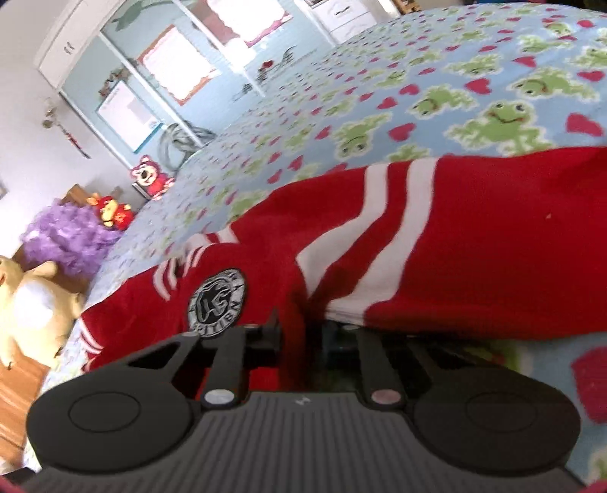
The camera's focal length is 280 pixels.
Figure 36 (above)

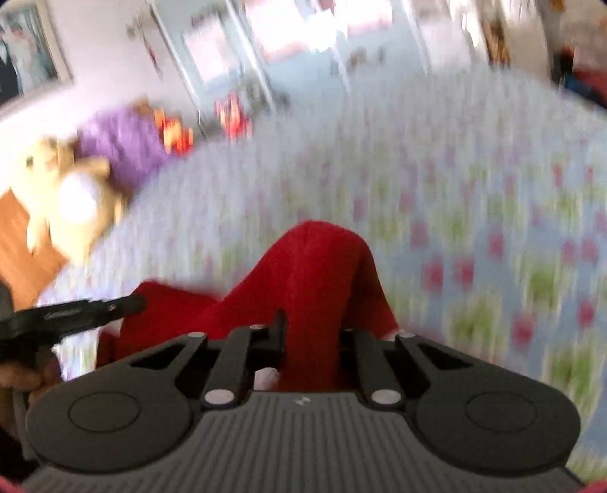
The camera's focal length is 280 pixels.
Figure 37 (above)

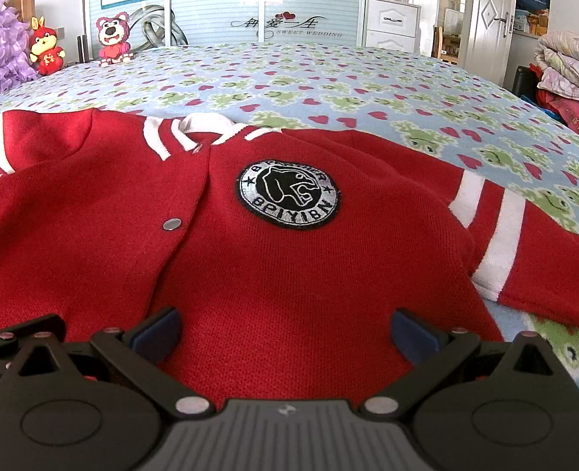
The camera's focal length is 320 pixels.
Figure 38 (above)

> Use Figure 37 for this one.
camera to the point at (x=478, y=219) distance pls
roughly 34.1 cm
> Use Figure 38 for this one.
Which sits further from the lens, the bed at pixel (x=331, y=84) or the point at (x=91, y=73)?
the point at (x=91, y=73)
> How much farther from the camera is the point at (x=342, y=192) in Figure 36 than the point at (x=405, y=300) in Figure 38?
7.2 cm
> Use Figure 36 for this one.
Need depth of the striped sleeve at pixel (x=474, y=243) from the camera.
roughly 11.5 cm
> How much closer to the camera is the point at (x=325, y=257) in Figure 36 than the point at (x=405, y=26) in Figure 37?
144.4 cm
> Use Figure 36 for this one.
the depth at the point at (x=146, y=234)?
roughly 83.4 cm
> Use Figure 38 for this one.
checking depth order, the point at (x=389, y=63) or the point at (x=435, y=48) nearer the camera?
the point at (x=389, y=63)
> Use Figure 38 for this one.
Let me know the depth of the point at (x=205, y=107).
roughly 42.5 cm
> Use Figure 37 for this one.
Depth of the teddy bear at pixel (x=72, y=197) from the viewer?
roughly 86.1 cm
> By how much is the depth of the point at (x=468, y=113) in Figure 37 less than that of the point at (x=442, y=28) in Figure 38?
295.1 cm
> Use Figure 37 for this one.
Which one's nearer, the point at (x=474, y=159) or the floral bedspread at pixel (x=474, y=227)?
the floral bedspread at pixel (x=474, y=227)
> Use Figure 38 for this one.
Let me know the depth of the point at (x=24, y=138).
roughly 21.4 cm
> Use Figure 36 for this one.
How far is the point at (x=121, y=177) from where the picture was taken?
roughly 212.2 cm
